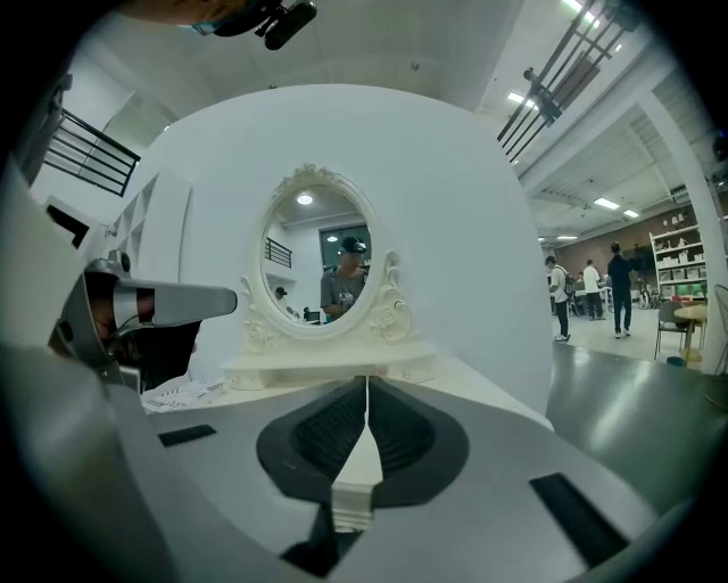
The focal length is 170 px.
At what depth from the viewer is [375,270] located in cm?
58.0

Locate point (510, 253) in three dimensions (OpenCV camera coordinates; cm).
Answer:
(61.4, -16.0, 60.1)

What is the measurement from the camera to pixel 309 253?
644mm

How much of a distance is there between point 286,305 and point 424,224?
2.036ft

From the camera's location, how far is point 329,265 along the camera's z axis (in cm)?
63.6

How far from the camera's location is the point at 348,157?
0.640 metres

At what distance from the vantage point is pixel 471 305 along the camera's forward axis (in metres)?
0.590

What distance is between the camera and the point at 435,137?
2.145 ft

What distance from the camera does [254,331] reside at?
59.0cm

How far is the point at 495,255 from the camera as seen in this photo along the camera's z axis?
602 millimetres

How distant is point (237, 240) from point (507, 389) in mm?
1333

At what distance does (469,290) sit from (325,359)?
1.854ft

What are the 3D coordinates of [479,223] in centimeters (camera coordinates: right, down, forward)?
(47.0, -27.9, 61.4)

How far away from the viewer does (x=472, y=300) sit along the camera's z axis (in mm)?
591

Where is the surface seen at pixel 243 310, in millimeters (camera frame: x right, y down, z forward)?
(-504, 80, 616)

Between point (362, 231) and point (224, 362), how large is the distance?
2.725 feet

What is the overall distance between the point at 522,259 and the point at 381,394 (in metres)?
0.871

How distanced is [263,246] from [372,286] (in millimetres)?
490
